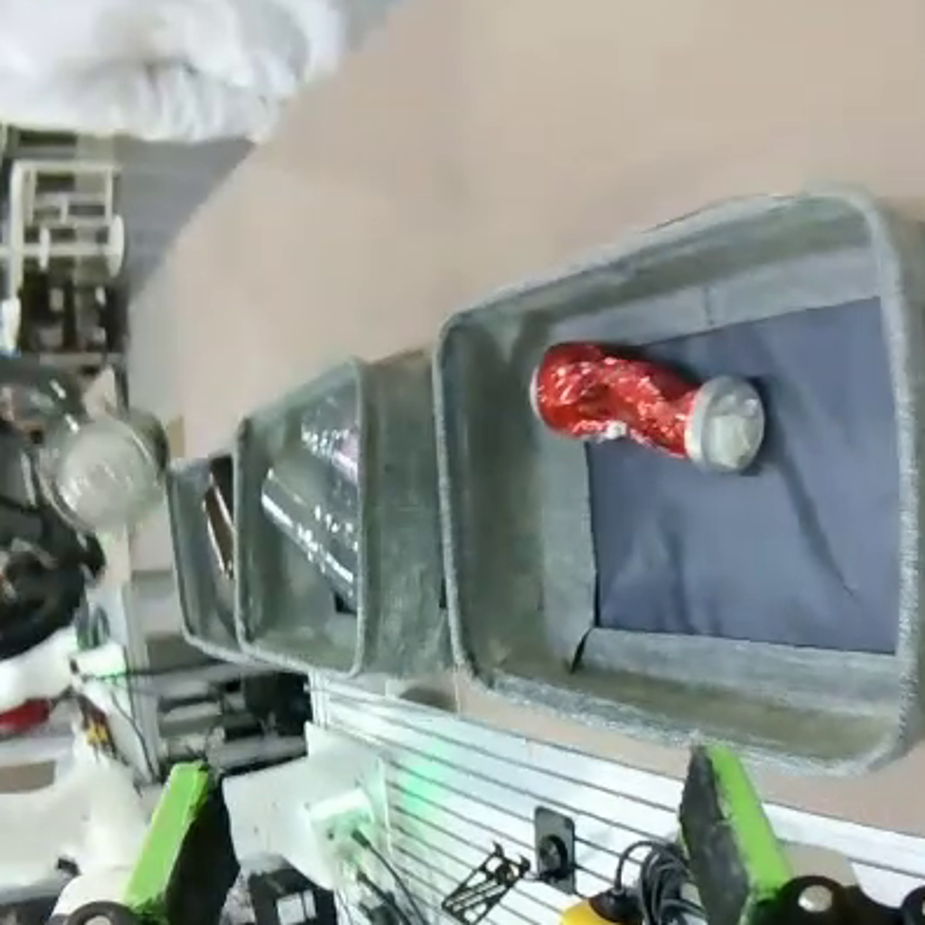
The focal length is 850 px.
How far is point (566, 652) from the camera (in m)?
0.52
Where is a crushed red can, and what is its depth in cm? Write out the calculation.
Position in the image: (601, 393)
Edges: (640, 441), (659, 364)
Size in pixels = sqrt((659 - 640)**2 + (441 - 364)**2) = 79 px
Physical size ~ 4.1 cm
Depth = focal length * physical size / size in pixels = 850 * 4.1 / 79 = 44.1 cm
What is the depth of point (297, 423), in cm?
75.6
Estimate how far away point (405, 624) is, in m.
0.56
